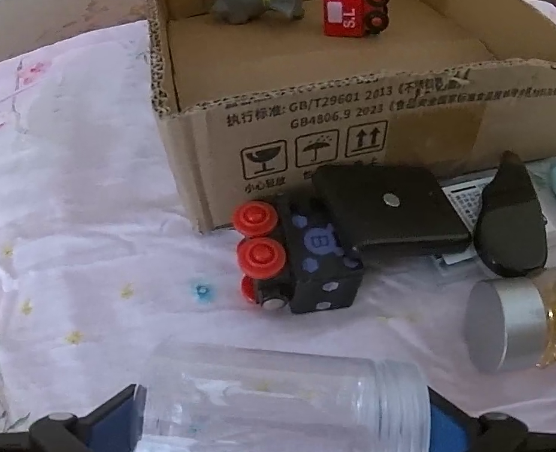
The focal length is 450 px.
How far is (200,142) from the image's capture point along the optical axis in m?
0.176

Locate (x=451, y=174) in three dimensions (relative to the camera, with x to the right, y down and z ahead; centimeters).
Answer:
(9.6, -3.1, 23.6)

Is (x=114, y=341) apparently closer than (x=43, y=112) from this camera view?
Yes

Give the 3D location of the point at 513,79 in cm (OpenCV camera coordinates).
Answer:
(11.4, -7.6, 19.1)

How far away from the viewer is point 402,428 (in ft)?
0.372

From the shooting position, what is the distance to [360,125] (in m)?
0.192

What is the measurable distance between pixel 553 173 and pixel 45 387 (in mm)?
298

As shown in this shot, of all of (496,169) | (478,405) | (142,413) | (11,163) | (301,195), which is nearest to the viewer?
(142,413)

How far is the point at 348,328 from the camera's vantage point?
18.9cm

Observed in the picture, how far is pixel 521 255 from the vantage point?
18.3 centimetres

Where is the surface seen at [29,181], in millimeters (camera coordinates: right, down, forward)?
(-155, -32, 249)

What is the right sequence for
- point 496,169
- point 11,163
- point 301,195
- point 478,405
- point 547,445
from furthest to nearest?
point 11,163 > point 496,169 > point 301,195 > point 478,405 > point 547,445

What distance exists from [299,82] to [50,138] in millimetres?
170

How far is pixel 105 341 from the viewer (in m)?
0.186

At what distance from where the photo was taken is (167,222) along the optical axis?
0.227 meters

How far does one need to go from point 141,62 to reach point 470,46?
0.848ft

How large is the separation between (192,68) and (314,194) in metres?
0.145

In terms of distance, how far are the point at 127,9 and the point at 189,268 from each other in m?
0.348

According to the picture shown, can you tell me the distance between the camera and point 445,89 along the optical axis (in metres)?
0.187

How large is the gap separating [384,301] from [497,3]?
9.96 inches

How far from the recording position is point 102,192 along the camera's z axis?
24.1 cm

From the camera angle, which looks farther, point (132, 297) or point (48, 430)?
point (132, 297)

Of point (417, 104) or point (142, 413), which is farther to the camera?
point (417, 104)
